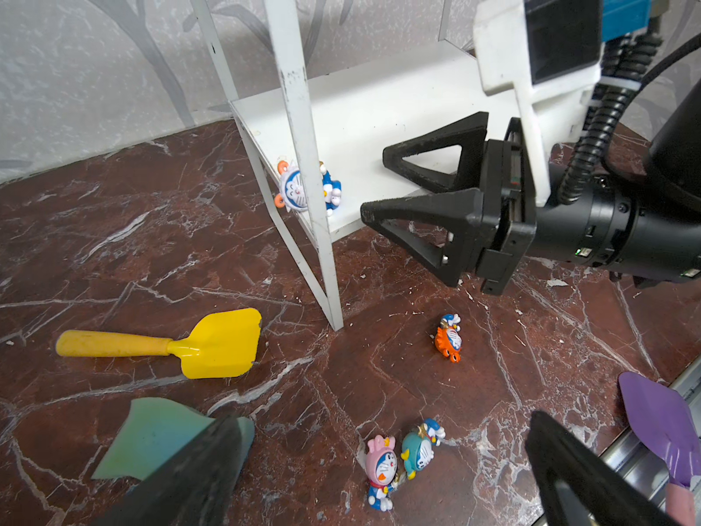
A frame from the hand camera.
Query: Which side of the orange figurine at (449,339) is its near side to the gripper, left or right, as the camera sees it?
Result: left
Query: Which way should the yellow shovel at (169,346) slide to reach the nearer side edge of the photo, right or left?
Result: left
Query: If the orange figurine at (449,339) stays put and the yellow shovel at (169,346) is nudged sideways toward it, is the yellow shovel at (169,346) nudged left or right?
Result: right
